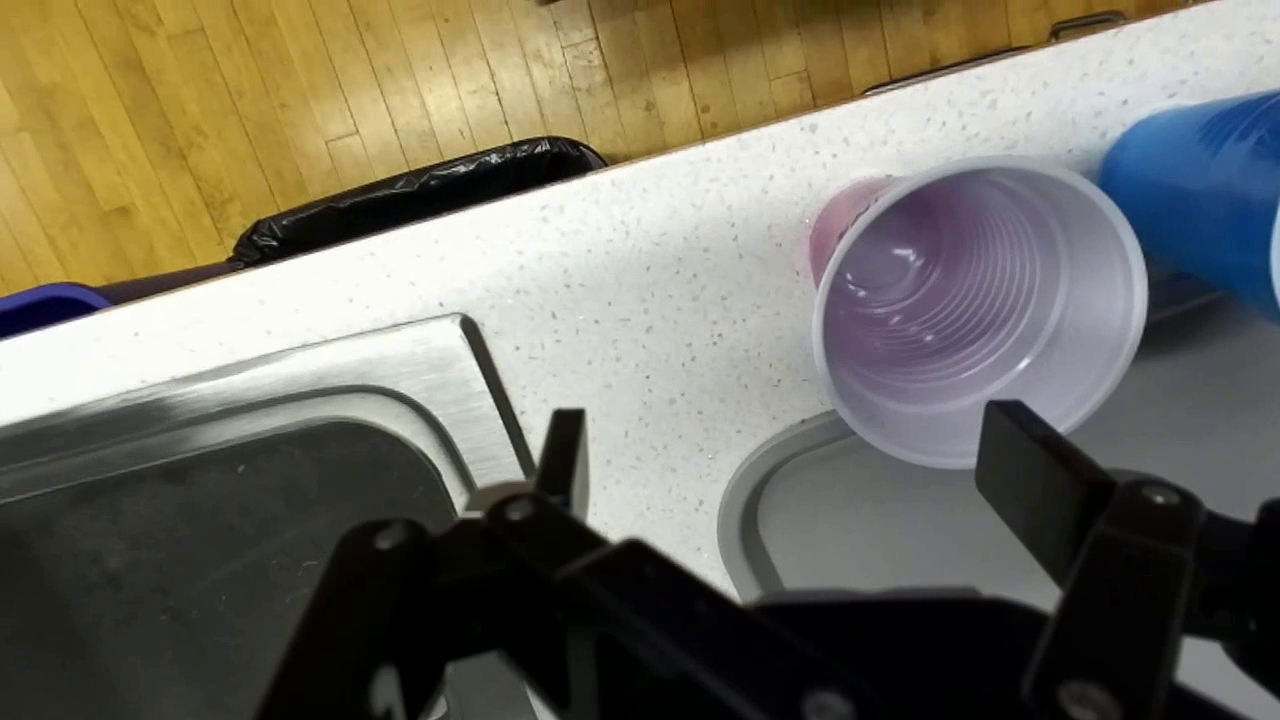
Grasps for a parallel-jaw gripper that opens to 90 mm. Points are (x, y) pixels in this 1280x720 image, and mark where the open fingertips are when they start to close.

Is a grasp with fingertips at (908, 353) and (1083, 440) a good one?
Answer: Yes

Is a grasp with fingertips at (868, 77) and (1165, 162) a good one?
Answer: No

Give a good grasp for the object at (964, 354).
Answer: [[772, 342], [1029, 416]]

